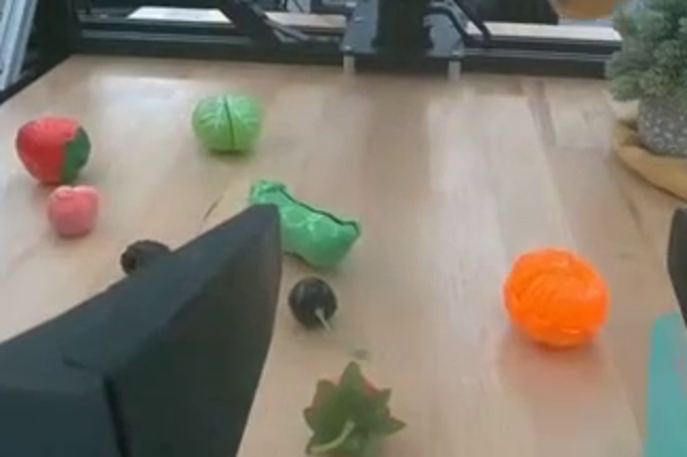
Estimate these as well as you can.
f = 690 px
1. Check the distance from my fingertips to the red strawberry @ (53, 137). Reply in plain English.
Straight-line range from the fingertips to the red strawberry @ (53, 137): 43.2 centimetres.
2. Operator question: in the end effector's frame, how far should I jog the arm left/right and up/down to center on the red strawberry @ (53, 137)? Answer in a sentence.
In the gripper's own frame, pointing the fingers straight at the red strawberry @ (53, 137) calls for a shift of 25.2 centimetres left and 10.6 centimetres down.
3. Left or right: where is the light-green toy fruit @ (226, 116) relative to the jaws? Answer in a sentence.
In the photo, the light-green toy fruit @ (226, 116) is found to the left of the gripper.
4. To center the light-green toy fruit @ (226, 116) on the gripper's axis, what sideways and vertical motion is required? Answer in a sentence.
The in-plane displacement from the gripper axis to the light-green toy fruit @ (226, 116) amounts to 14.8 centimetres left and 10.8 centimetres down.
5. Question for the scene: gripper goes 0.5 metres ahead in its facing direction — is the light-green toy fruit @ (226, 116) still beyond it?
No.
